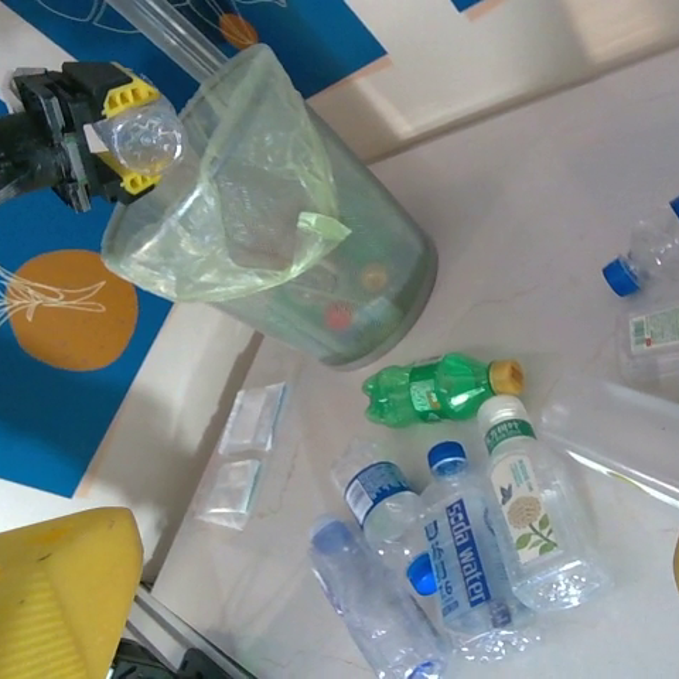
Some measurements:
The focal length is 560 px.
### Which way do you shift the gripper sideways to narrow the gap between it and the green bottle at (442, 388)?
right

### Please determine whether the blue cap at (618, 272) exceeds 60 cm in straight-line distance from the gripper's fingertips. Write 1 for yes and 0 for no.
0

### The green bottle at (442, 388) is the goal: which vertical direction on screen gets the blue cap at (618, 272) there?
down

### If we drive the gripper forward 70 cm, do the fingertips stop short of the point where they'd be even with the green bottle at (442, 388)? Write 1 for yes and 0 for no.
0

